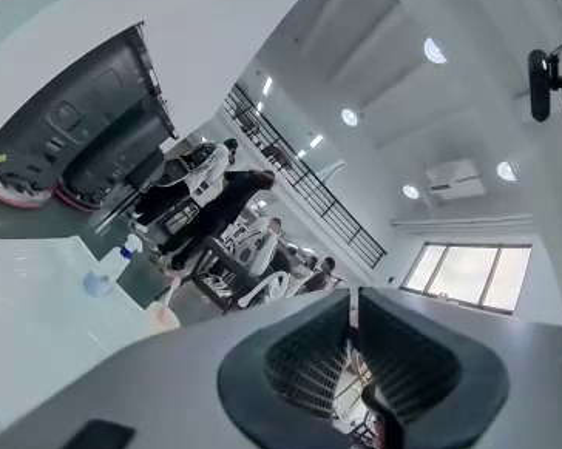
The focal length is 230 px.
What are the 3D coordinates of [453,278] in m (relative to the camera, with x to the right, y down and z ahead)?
(4.126, 1.559, 4.784)

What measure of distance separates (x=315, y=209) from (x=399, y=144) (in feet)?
10.650

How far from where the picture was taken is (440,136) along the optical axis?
4.674 metres

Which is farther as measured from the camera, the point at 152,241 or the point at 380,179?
the point at 380,179

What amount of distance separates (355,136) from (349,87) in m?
1.713

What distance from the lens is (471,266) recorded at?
4.466 m

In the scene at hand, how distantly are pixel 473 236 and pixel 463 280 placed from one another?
4.054ft

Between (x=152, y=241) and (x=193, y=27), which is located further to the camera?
(x=152, y=241)

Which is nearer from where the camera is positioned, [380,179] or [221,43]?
[221,43]

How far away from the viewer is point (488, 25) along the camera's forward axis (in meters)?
0.688

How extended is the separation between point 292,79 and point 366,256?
246.54 inches

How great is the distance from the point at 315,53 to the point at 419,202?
6043 mm

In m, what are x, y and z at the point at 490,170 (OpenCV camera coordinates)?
(5.065, -1.163, 4.083)

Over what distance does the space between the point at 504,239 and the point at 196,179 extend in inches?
246.27

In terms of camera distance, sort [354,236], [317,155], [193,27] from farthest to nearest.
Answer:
[317,155] > [354,236] > [193,27]

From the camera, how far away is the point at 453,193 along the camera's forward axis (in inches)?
192.80

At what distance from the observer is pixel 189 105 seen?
3.167 metres

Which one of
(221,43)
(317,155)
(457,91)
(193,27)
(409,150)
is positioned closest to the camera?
(193,27)

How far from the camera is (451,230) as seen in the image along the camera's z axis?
5.429 m

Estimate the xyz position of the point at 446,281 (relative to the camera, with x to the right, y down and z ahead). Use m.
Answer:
(4.018, 1.644, 4.904)

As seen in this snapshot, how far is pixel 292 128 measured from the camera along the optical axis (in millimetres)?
8256

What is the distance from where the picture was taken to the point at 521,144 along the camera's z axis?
2.995ft

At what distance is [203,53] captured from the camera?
2204 mm
